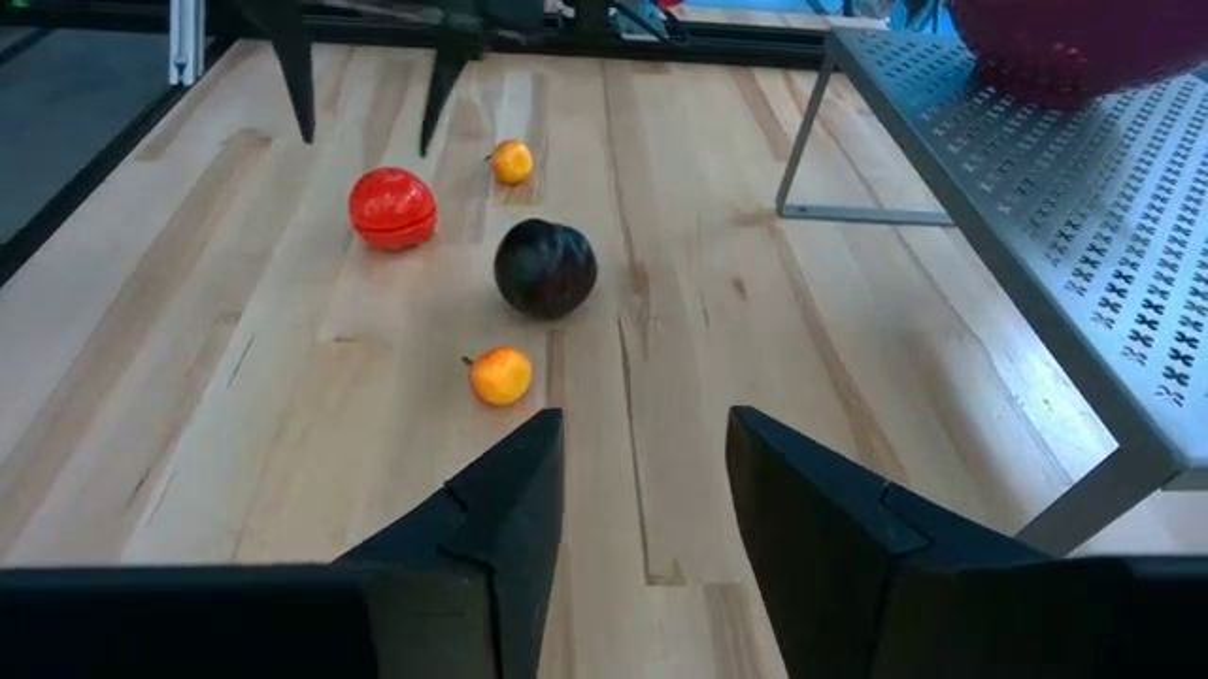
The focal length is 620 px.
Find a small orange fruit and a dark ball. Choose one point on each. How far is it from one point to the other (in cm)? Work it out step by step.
Small orange fruit: pixel (501, 368), depth: about 31.5 cm
Dark ball: pixel (542, 257), depth: about 34.1 cm
Offset in the image plane: about 6.3 cm
Depth offset = 34.1 - 31.5 = 2.6 cm
Total distance = sqrt(offset in the image plane^2 + depth offset^2) = sqrt(6.3^2 + 2.6^2) = 6.8 cm
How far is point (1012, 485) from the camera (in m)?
0.320
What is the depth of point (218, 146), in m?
0.489
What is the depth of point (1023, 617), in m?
0.043
